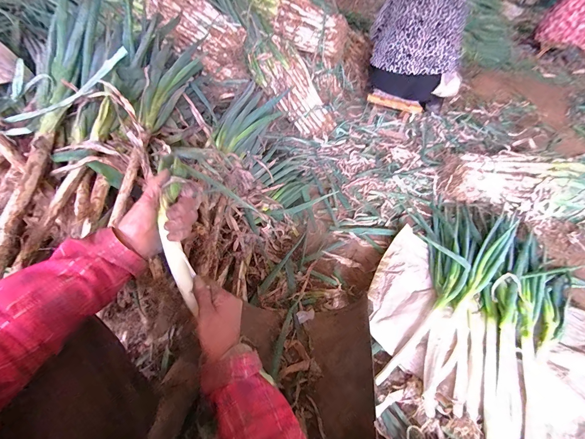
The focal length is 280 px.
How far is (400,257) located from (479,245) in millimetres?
292

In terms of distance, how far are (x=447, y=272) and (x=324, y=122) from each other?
3.005 feet

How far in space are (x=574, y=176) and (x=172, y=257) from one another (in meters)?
1.521

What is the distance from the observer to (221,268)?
817mm

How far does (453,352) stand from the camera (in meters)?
0.828

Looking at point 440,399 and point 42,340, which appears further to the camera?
point 440,399

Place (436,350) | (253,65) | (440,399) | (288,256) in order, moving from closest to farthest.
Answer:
(440,399)
(436,350)
(288,256)
(253,65)

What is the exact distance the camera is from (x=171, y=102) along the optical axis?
0.795 meters

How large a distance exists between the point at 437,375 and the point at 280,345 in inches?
17.16

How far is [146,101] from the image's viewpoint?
2.270ft

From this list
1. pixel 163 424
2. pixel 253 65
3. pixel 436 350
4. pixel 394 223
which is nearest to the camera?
pixel 163 424

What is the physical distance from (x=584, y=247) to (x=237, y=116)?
1.480 meters

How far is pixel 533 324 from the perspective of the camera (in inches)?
33.85

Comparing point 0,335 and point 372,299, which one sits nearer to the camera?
point 0,335

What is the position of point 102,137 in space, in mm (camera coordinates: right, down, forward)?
(-407, -176, 609)

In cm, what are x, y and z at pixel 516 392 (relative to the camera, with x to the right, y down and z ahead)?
(59.7, 46.1, 75.5)

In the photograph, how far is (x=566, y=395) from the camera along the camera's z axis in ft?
2.476

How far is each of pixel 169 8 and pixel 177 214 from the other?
1.295m

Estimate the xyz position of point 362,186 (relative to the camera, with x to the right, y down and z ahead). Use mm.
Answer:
(307, -148, 1251)

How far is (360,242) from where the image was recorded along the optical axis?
107.3 cm

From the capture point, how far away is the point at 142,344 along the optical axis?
0.739 m

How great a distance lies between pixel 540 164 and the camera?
117.9 cm

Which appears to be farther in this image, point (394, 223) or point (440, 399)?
point (394, 223)
